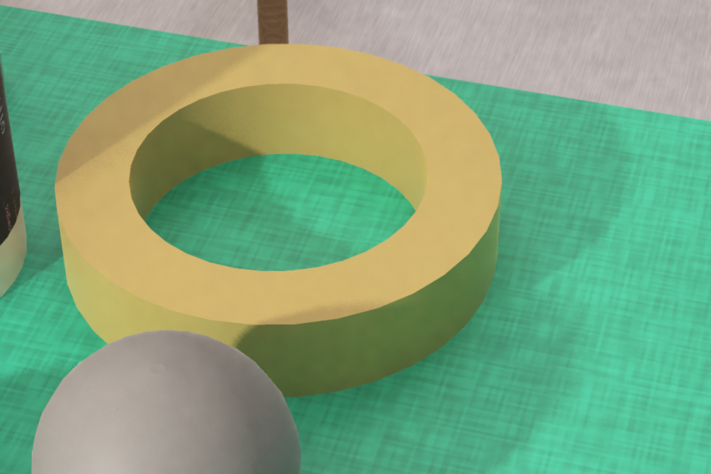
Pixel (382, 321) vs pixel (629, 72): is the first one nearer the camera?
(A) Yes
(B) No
A

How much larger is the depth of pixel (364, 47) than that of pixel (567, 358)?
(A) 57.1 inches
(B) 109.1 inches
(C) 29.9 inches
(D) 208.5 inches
A

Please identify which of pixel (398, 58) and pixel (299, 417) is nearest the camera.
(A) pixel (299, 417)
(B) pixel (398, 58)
A

